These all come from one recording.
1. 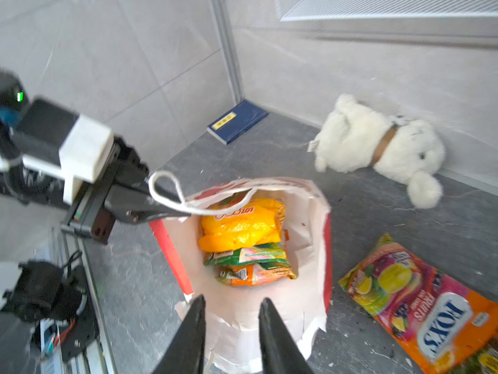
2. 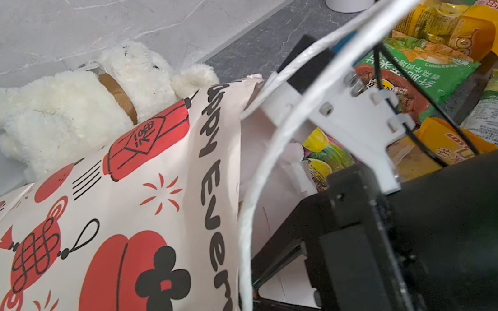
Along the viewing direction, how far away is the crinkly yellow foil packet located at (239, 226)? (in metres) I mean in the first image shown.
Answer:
Approx. 0.320 m.
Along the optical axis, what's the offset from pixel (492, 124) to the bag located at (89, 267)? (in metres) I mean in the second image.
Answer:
Approx. -0.175 m.
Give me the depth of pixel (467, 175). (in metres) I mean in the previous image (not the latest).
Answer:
Approx. 0.466 m.
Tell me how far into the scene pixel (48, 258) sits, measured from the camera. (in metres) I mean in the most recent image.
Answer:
Approx. 0.172 m.
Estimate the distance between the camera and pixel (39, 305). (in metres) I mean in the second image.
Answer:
Approx. 0.155 m.
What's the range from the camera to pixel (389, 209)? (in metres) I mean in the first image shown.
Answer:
Approx. 0.444 m.
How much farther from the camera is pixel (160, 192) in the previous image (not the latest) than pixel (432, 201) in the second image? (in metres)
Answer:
0.095 m.
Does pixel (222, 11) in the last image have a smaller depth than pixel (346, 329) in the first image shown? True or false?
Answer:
False.
